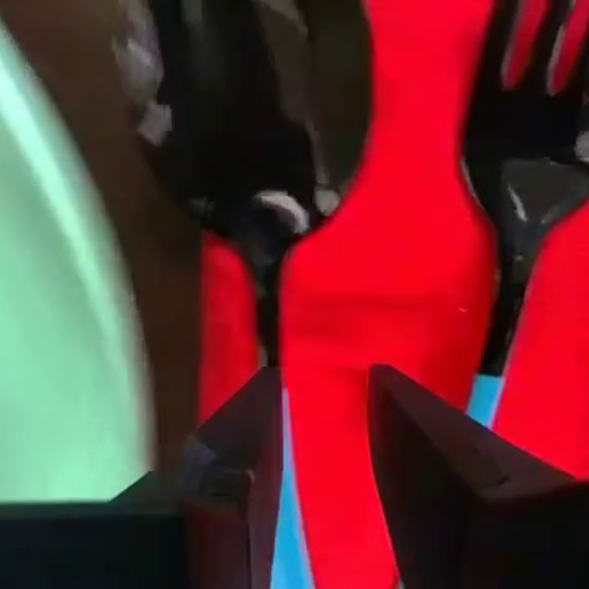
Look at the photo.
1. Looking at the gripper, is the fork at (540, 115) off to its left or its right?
Right.
